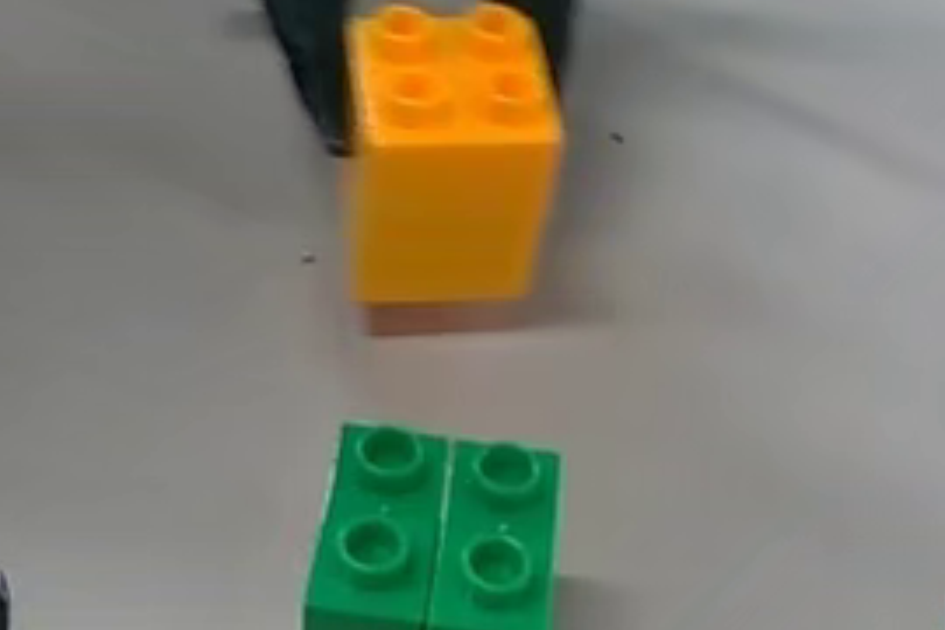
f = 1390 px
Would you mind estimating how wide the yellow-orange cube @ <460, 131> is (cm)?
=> 3.2 cm.
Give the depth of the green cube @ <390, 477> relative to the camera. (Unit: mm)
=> 174 mm.
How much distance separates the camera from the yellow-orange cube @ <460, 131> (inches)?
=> 8.4 in.
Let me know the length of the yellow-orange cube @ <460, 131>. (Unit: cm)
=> 4.6 cm.
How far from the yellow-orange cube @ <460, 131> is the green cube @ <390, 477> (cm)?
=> 6.6 cm.
